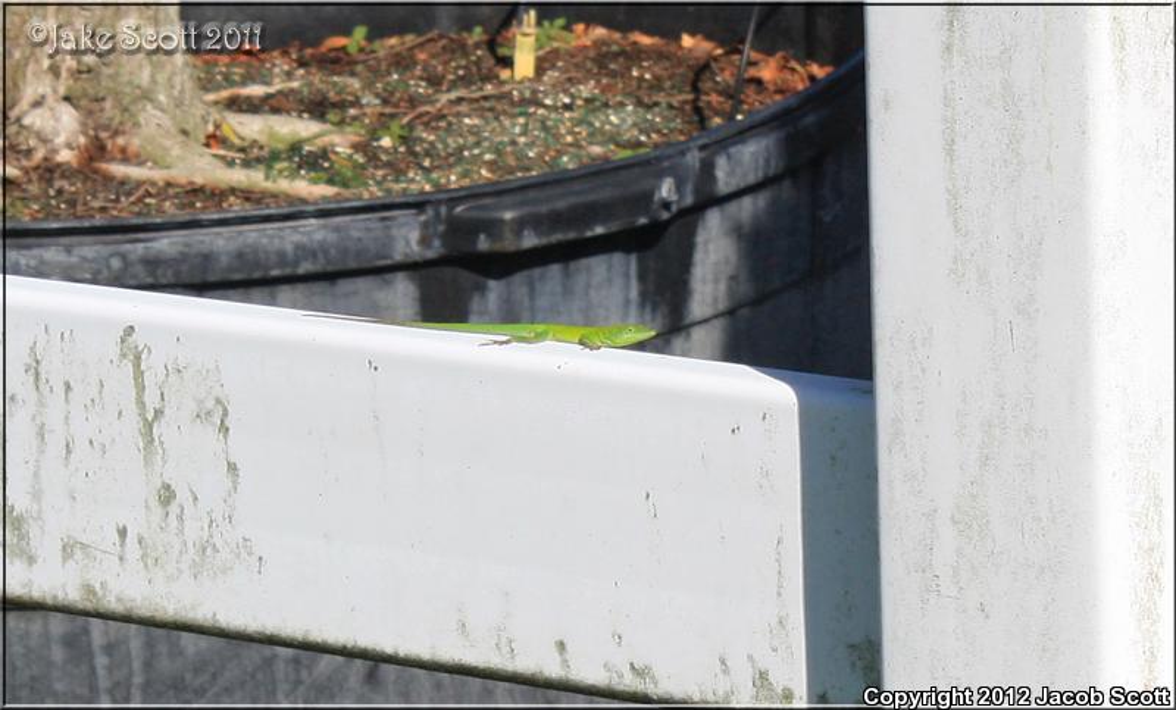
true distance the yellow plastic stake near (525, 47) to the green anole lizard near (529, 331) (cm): 50.2
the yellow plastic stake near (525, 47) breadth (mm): 13
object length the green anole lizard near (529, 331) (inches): 6.4
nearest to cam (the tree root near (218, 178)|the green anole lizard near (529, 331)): green anole lizard
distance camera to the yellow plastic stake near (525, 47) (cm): 155.5
